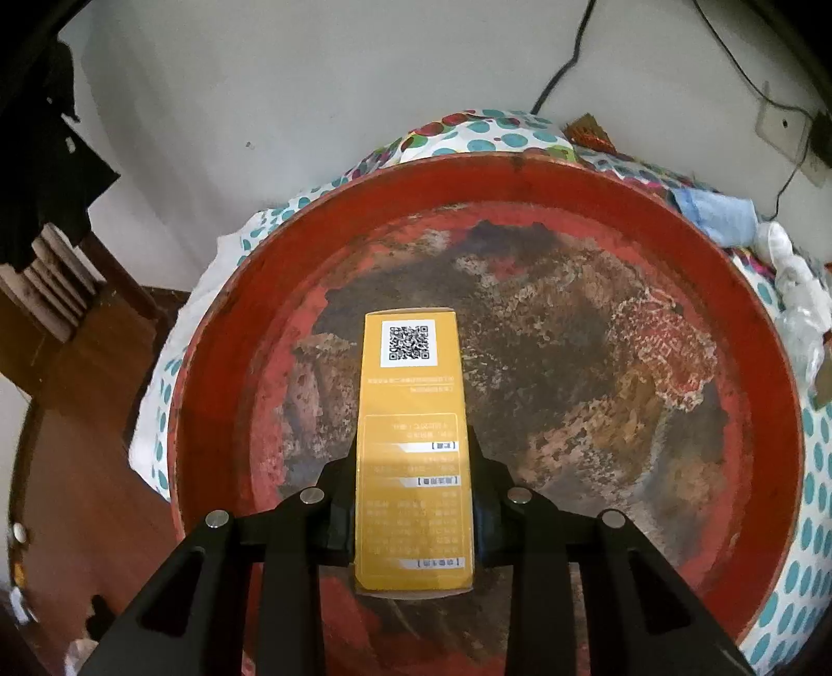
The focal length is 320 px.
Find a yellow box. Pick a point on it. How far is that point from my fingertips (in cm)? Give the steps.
Where the fingertips would meet: pixel (413, 436), depth ≈ 13.1 cm
Yellow box: pixel (414, 522), depth ≈ 7.0 cm
Ahead = object depth - fingertip depth = 7.0 - 13.1 = -6.1 cm
Right of the fingertips ≈ 0.0 cm
Down from the fingertips ≈ 0.6 cm
Distance = √(ahead² + right² + down²) = √((-6.1)² + 0.0² + 0.6²) = 6.1 cm
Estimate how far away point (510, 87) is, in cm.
25.9
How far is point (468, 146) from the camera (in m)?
0.23
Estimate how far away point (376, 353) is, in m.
0.10
